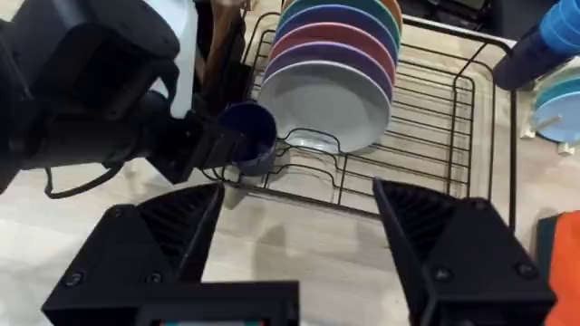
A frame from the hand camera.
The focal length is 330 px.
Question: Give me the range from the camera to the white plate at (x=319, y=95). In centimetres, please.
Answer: 43.6 centimeters

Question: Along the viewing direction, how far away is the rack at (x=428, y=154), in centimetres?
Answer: 53.2 centimeters

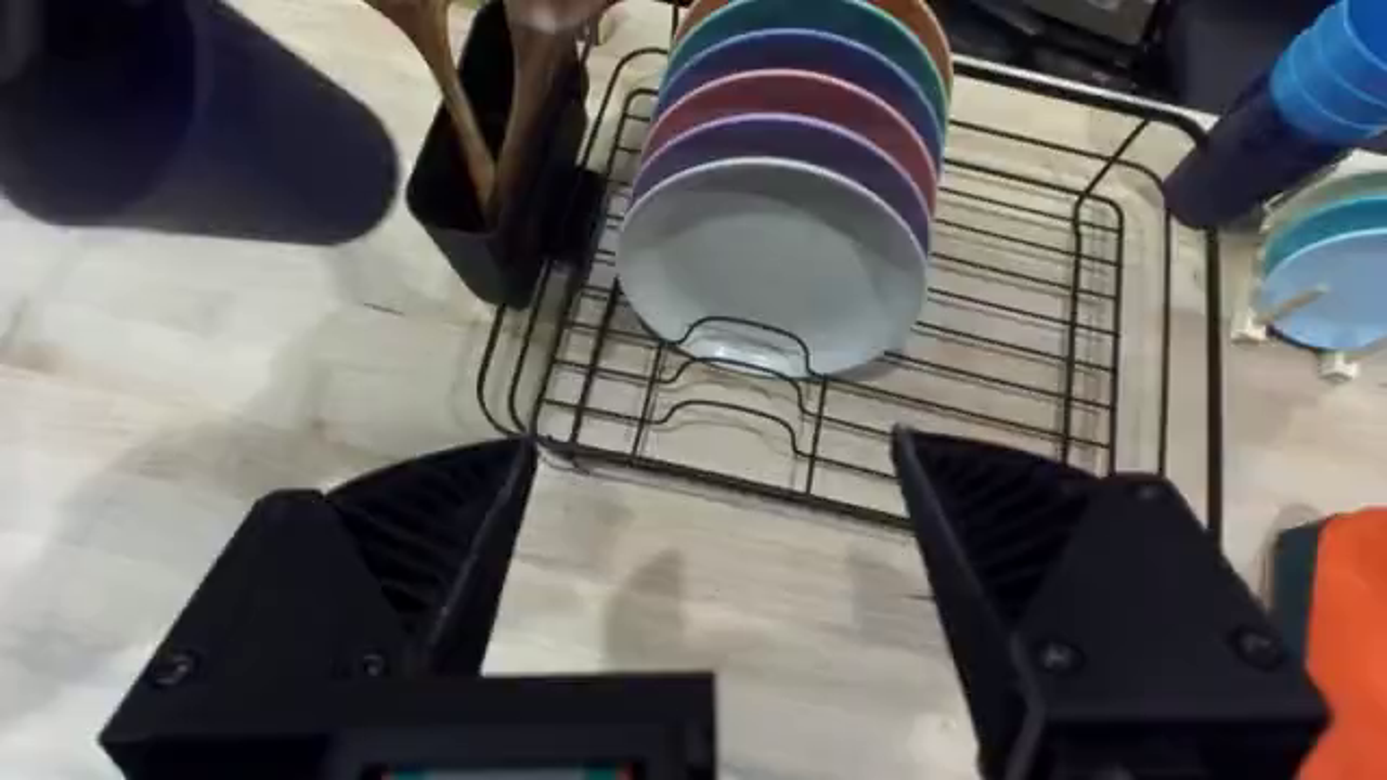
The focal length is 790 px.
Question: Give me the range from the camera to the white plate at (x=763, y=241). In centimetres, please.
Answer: 44.7 centimeters

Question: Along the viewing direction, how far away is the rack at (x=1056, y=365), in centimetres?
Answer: 54.9 centimeters

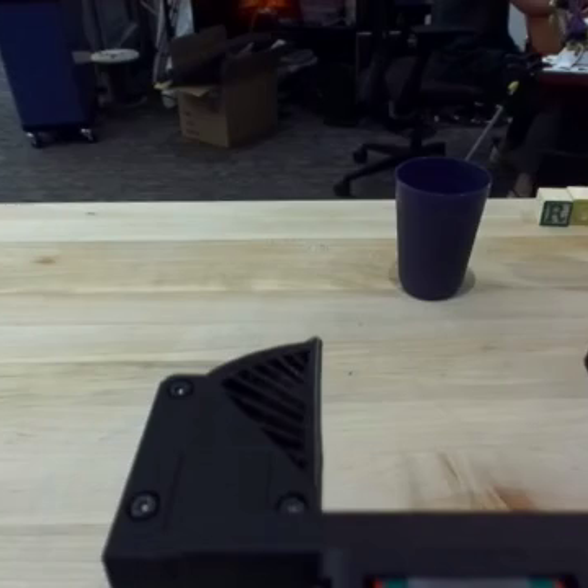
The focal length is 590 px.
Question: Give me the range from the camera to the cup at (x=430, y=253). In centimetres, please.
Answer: 48.1 centimeters

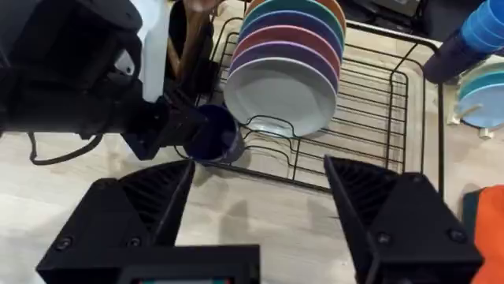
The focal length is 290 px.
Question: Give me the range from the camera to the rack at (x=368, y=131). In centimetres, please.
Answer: 54.7 centimeters

